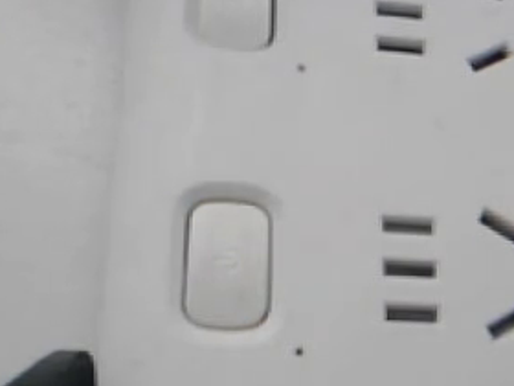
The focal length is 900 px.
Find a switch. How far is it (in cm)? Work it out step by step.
Location: (230, 234)
Edges: (225, 328), (229, 203)
Apparent size = √((229 - 225)² + (328 - 203)²) = 125 px
Physical size ≈ 1.5 cm
Depth = focal length × physical size / apparent size = 900 × 1.5 / 125 = 10.8 cm
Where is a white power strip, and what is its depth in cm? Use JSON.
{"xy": [355, 335], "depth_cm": 10.6}
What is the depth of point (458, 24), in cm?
12.3
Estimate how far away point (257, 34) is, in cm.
11.8
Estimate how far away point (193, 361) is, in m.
0.10
